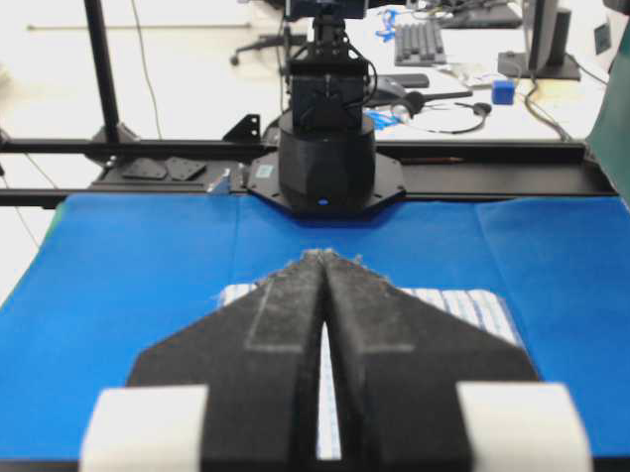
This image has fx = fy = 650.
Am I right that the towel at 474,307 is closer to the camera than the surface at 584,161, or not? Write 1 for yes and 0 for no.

1

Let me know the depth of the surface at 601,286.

Close to 58.9 centimetres.

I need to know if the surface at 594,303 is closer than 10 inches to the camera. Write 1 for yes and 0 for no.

0

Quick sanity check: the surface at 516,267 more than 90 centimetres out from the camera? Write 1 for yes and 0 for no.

0

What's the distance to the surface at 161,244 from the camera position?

Roughly 65.2 centimetres from the viewpoint.

